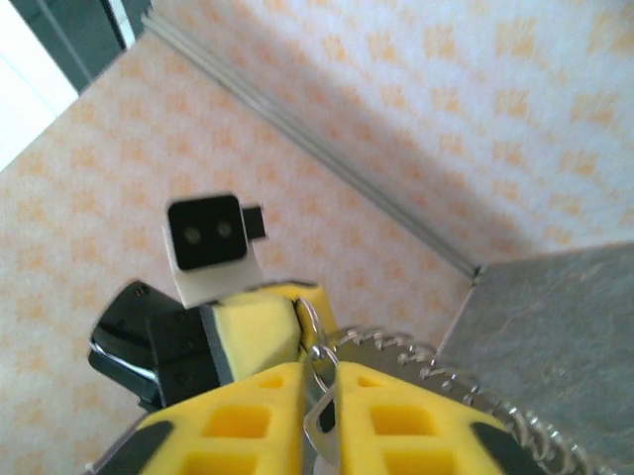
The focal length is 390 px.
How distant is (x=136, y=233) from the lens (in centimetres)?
79.3

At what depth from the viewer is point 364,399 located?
7.1cm

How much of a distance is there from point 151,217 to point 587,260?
31.89 inches

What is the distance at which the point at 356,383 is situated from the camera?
0.078 meters

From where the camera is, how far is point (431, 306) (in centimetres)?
92.4

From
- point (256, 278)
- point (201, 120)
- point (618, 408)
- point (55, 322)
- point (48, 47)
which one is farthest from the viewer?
point (48, 47)

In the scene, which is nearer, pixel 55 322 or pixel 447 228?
pixel 55 322

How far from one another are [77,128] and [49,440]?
606 mm

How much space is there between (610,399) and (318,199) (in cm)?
62.9

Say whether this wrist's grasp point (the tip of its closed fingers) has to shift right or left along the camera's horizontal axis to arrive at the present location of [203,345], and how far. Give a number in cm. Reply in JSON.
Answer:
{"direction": "left", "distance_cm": 6.1}

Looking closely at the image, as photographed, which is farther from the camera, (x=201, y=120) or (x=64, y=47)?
(x=64, y=47)

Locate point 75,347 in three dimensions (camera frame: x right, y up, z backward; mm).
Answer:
(-469, -218, -734)

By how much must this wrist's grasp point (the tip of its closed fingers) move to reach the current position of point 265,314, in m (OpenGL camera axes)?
(-0.021, 0.005, -0.054)

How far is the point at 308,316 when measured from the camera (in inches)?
5.66

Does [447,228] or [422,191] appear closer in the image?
[422,191]

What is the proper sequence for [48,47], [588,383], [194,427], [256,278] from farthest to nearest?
[48,47] → [588,383] → [256,278] → [194,427]

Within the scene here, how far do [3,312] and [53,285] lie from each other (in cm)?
9.3

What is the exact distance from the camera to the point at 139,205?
2.634 feet

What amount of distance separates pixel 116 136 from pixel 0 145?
2.020 m

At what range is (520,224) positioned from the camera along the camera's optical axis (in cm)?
70.9

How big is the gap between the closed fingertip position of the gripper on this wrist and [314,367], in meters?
0.048

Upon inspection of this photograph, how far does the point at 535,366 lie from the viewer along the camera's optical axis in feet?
1.877

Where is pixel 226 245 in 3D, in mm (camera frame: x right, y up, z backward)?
(-54, -7, -222)

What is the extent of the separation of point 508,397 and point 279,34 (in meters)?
0.697

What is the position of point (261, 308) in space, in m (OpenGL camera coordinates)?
(-0.023, -0.028, -0.149)

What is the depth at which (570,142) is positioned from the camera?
502 mm

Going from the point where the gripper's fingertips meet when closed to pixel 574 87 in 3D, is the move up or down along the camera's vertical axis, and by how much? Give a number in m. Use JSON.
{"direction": "up", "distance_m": 0.203}
